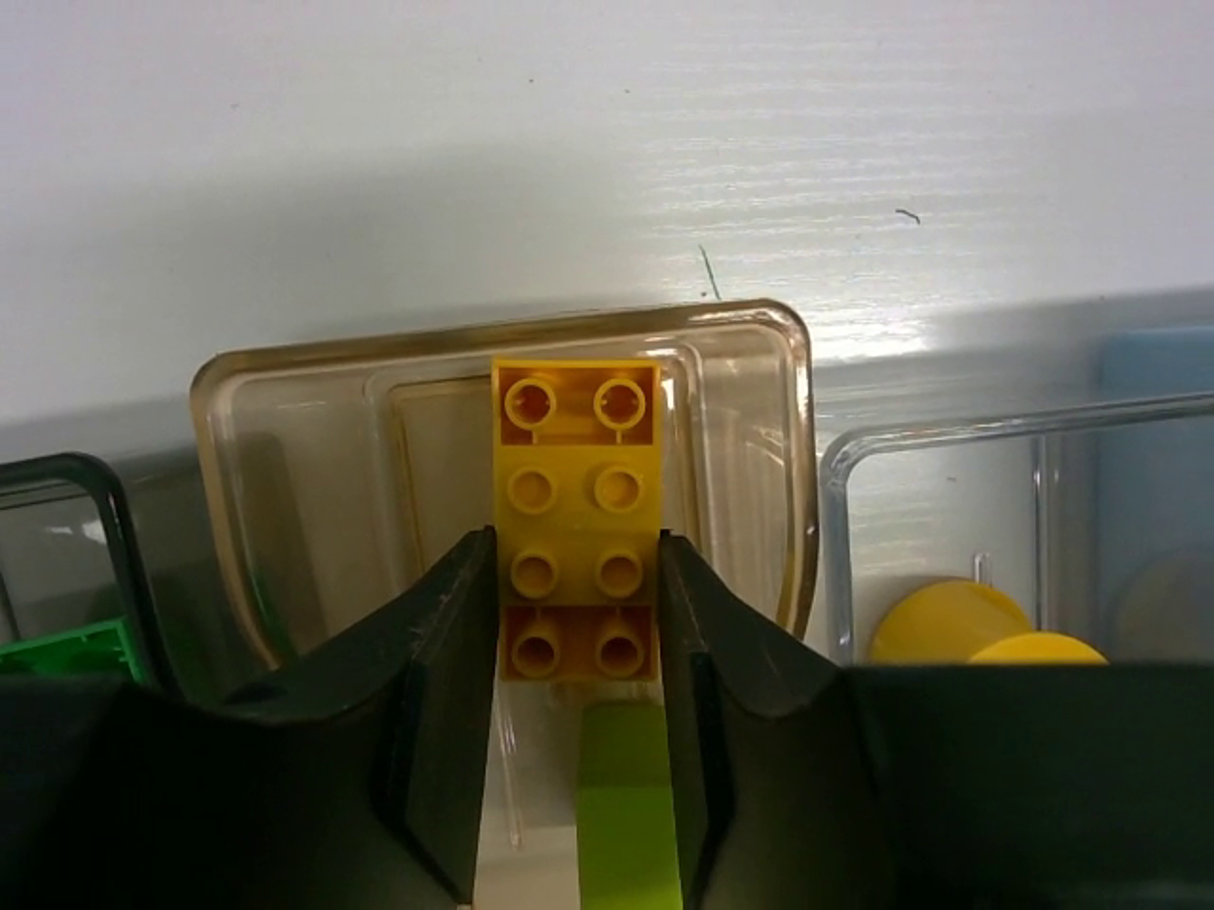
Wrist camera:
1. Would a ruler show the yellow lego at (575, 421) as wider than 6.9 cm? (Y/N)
N
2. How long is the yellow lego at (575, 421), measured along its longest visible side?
around 6.1 cm
